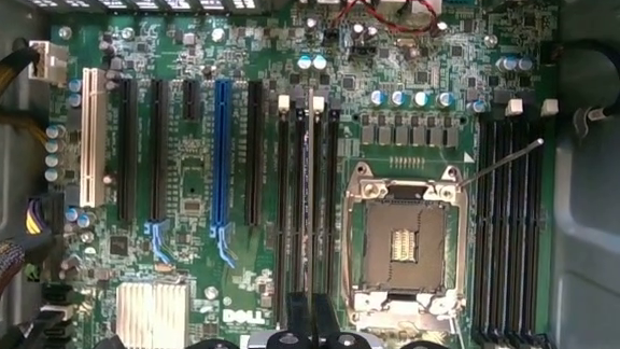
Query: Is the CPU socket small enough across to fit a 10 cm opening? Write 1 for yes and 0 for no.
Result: 1
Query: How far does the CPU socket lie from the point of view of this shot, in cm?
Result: It's about 26.7 cm away.
